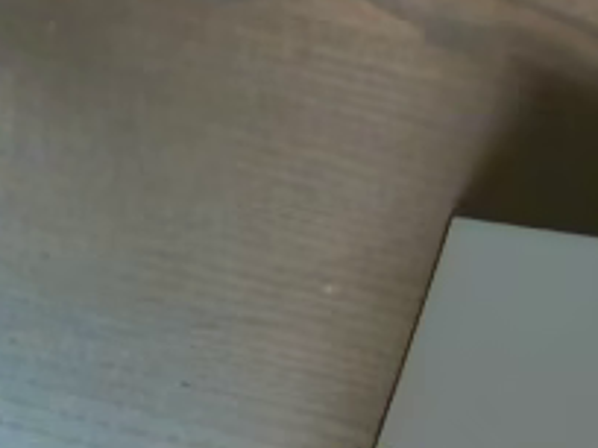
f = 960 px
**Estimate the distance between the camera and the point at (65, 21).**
277 millimeters

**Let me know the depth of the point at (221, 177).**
297 millimeters

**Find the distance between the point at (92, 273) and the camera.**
286 millimeters

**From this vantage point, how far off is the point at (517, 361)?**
270 millimeters

